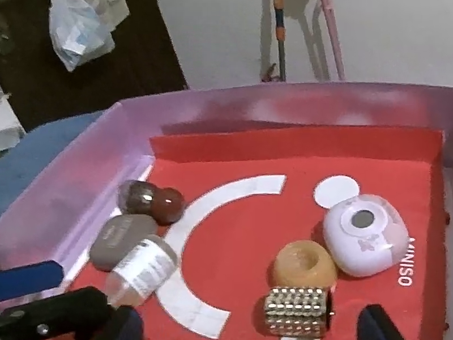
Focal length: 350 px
<question>Scanning the photo from its right edge to its left, does the centre come after or before the gold cylinder seen at (296, 310)?</question>
<answer>After</answer>
<question>Is the gold cylinder seen at (296, 310)'s pixel x-coordinate less than half the image width?</question>
<answer>No</answer>
